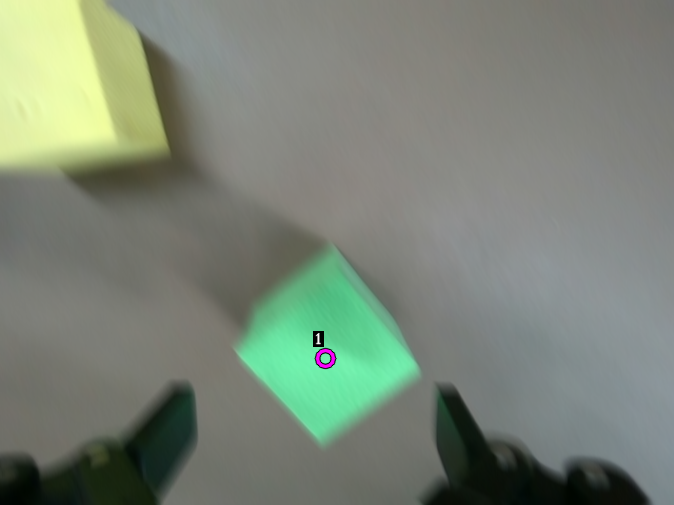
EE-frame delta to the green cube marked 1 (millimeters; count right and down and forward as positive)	(4, -15, 20)
